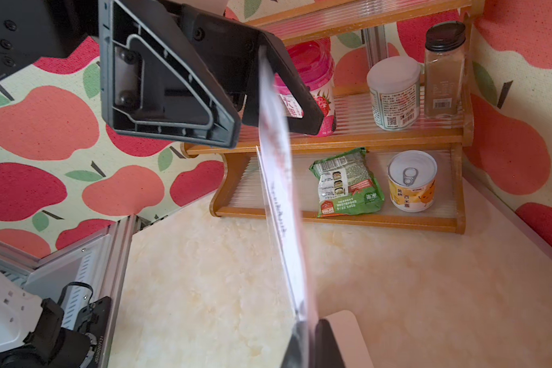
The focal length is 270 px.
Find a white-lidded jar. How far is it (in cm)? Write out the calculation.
Location: (393, 75)
Edges: (370, 93), (419, 93)
Size in the image = 419 - 370 = 49 px
Real size ≈ 6.4 cm
Distance from the camera = focal length * real size / size in the image = 270 * 6.4 / 49 = 35.3 cm
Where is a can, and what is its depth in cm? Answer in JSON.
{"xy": [412, 169], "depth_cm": 43.8}
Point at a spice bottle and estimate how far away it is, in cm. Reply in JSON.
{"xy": [445, 37], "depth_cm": 31.4}
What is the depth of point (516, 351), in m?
0.323
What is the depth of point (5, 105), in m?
0.503
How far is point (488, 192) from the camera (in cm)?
46.4
